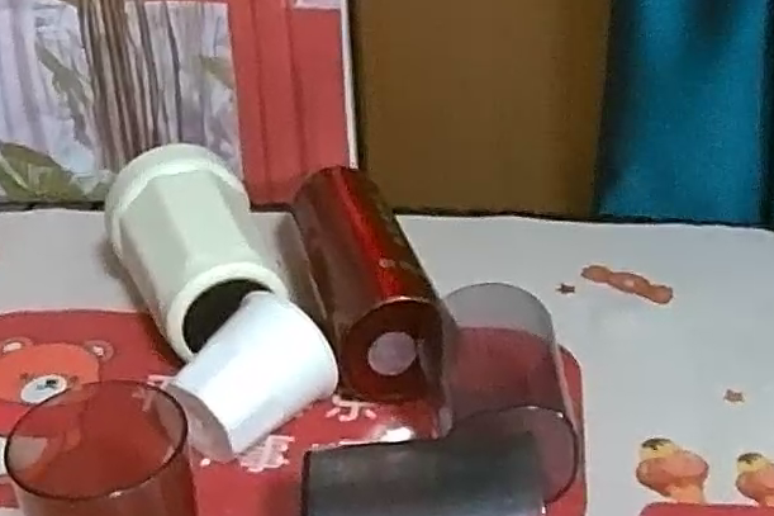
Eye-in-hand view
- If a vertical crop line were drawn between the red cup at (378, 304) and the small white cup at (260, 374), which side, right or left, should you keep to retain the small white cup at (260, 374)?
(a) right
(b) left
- (b)
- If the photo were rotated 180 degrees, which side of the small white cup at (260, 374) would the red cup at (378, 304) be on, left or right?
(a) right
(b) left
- (b)
